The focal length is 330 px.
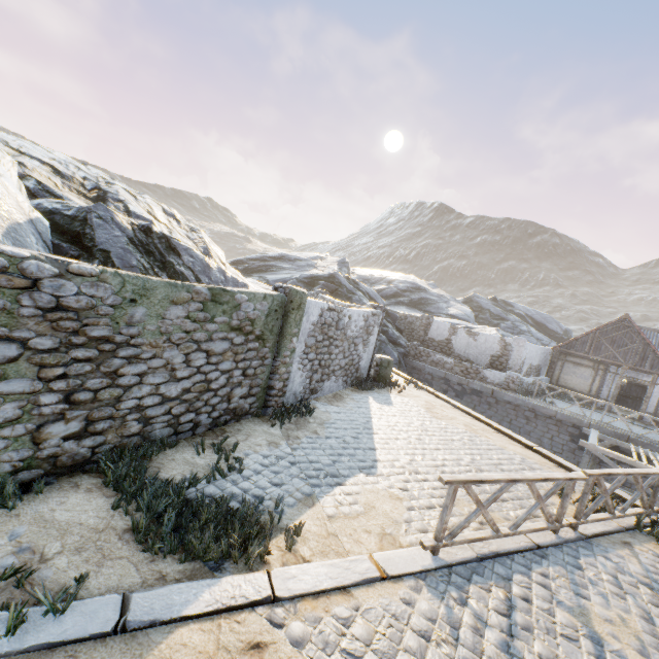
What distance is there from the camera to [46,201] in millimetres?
8414

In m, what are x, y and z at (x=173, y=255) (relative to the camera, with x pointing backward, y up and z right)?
(-8.34, 1.86, -3.95)

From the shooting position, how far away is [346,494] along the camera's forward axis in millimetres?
5734

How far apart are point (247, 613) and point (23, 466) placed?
133 inches

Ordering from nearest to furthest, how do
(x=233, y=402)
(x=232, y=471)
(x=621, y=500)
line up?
1. (x=232, y=471)
2. (x=233, y=402)
3. (x=621, y=500)

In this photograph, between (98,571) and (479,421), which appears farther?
(479,421)

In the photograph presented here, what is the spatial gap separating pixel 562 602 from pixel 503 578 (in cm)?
76

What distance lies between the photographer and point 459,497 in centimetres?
650

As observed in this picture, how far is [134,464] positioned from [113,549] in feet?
4.41

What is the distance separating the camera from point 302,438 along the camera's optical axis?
7438 millimetres

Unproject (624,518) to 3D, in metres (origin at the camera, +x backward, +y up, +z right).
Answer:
(-7.14, -4.10, 6.40)

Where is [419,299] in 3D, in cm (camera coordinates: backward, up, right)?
(-3406, 314, 931)

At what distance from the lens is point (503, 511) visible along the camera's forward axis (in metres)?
6.38

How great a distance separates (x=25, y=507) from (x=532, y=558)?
719cm

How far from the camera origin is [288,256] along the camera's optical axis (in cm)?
3052

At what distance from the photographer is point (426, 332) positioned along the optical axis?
23266mm

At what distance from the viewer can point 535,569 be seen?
5.00 m

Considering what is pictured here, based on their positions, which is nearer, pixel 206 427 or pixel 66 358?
pixel 66 358

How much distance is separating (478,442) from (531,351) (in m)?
13.7

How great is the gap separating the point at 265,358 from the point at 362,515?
12.9 feet

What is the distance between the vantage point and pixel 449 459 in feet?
26.7

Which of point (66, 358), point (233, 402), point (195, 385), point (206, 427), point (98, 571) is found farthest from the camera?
point (233, 402)

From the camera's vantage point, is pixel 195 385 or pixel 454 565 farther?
pixel 195 385
